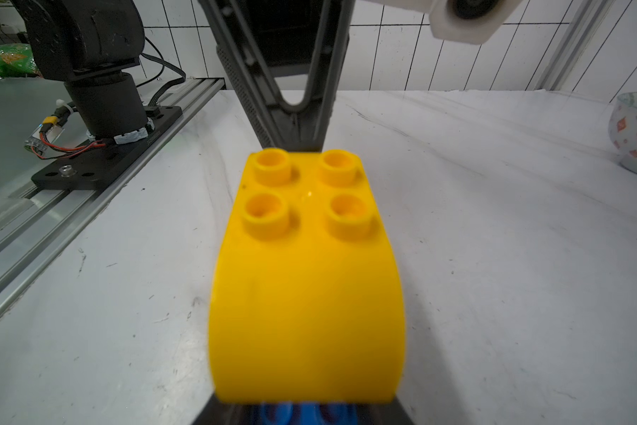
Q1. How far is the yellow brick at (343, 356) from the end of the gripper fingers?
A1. 0.059 m.

